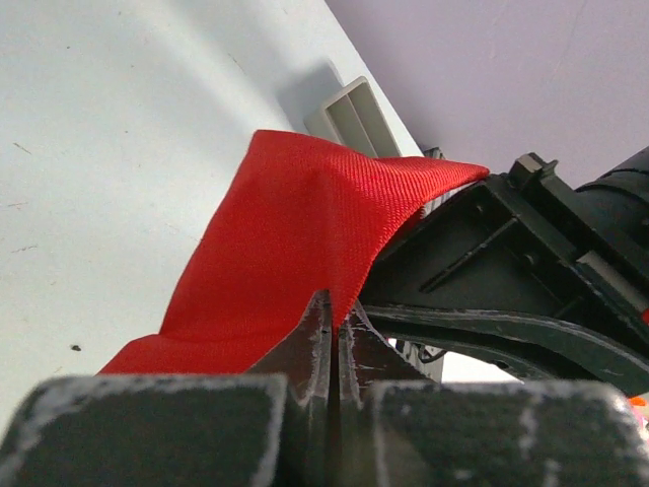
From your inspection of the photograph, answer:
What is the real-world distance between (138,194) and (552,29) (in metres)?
0.628

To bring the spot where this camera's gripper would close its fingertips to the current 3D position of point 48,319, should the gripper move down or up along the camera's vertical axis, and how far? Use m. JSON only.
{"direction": "down", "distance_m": 0.029}

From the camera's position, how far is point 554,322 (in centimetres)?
15.6

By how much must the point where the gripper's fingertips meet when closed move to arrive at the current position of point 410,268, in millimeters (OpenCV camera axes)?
(31, -9, 30)

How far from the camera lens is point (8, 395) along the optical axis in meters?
0.261

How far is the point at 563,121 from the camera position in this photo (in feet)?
2.434

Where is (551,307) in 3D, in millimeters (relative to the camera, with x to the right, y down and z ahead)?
(89, 25, 166)

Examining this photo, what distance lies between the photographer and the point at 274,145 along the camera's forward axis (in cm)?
16.0

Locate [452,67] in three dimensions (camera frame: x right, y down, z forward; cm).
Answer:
(21.5, -29.4, 72.0)

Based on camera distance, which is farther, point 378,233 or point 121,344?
point 121,344

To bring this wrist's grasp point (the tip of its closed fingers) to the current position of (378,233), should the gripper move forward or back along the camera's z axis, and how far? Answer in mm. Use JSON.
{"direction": "back", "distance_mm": 29}

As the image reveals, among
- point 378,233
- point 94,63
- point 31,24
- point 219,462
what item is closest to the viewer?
point 219,462

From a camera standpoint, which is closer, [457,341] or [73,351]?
[457,341]

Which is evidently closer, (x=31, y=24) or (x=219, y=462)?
(x=219, y=462)

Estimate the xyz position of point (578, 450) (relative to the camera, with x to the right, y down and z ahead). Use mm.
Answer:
(18, 15, 30)

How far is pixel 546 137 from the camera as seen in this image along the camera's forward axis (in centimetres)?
77.7

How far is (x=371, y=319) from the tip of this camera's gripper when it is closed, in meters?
0.033

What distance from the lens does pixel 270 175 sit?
6.00 inches

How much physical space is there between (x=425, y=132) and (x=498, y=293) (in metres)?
0.719

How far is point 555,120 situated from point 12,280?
79.7 cm

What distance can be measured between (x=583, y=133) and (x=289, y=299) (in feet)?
2.598

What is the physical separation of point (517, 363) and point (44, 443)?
7.42 inches

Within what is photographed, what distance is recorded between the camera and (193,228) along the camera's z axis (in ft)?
1.259

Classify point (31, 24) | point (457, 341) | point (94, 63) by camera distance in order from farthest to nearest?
point (94, 63), point (31, 24), point (457, 341)

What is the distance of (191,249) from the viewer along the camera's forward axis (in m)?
0.379

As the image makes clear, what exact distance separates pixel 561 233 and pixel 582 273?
0.073 ft

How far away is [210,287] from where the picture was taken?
6.28 inches
